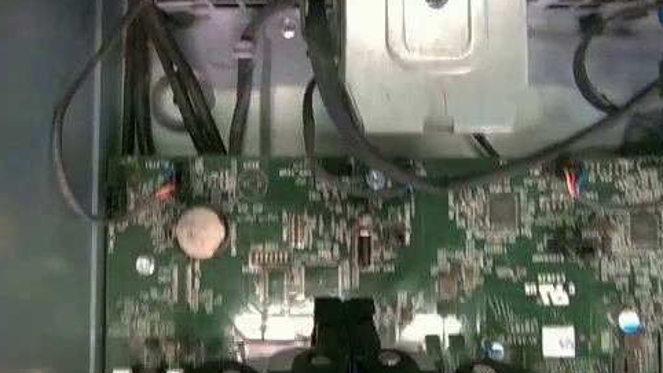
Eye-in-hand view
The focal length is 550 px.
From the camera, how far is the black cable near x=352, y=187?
0.222 metres.
